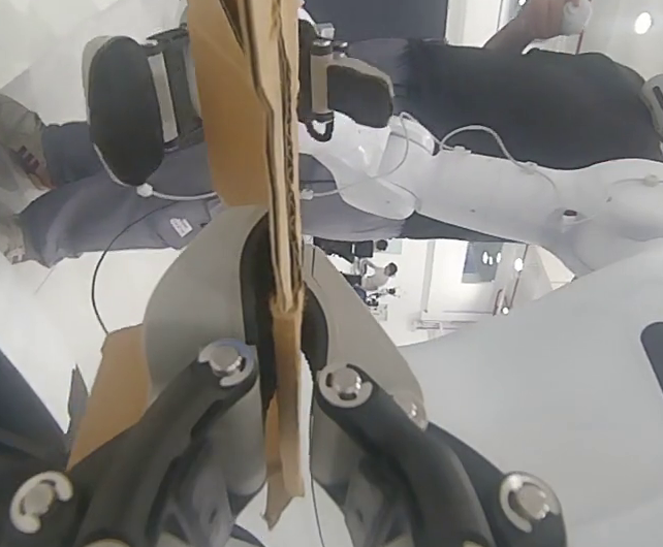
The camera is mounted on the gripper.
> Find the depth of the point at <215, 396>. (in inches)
3.2 inches
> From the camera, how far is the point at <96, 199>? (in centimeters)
98.9 centimeters
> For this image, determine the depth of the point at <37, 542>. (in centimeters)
6.4 centimeters
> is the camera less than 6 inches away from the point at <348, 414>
yep
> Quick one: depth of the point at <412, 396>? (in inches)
3.6 inches
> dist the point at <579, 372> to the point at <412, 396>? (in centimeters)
33.2 centimeters
